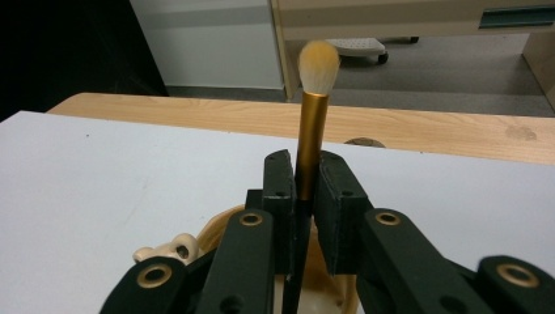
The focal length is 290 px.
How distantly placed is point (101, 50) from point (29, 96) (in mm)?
353

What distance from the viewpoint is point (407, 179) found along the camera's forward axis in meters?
0.235

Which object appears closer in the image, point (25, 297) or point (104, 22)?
point (25, 297)

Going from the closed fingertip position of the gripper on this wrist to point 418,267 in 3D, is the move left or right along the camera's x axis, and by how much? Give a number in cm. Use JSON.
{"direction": "right", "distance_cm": 1.8}

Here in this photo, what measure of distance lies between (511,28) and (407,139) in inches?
42.62

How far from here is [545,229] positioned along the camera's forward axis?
18.6 centimetres

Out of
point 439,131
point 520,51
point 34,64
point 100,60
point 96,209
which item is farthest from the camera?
point 520,51

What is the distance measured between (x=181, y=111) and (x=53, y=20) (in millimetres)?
1184

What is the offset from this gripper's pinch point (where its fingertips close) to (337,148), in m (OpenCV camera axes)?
(0.049, -0.014, 0.164)

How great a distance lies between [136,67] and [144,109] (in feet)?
3.634

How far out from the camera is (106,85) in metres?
1.401

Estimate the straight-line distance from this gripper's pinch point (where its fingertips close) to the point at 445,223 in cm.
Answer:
14.7

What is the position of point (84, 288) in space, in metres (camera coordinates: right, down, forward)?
(-0.142, 0.098, 0.209)

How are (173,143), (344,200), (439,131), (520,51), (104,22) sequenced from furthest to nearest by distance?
(520,51), (104,22), (173,143), (439,131), (344,200)

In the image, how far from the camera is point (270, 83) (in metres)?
1.482

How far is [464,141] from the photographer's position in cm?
28.2

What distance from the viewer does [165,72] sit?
1.657 m

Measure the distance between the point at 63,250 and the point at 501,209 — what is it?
345 millimetres

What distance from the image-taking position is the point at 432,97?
135.0cm

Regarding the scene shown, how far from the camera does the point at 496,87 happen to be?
4.365 ft

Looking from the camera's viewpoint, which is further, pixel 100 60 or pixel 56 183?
pixel 100 60

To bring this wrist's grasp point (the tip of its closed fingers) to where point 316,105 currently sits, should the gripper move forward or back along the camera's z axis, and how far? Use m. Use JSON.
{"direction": "back", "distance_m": 0.025}

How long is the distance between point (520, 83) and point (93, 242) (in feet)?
5.705

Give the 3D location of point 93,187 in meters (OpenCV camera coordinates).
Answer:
(-0.190, 0.032, 0.294)

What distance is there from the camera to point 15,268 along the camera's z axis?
232mm

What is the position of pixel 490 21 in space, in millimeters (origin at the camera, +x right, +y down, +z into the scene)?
(766, -486, 1015)
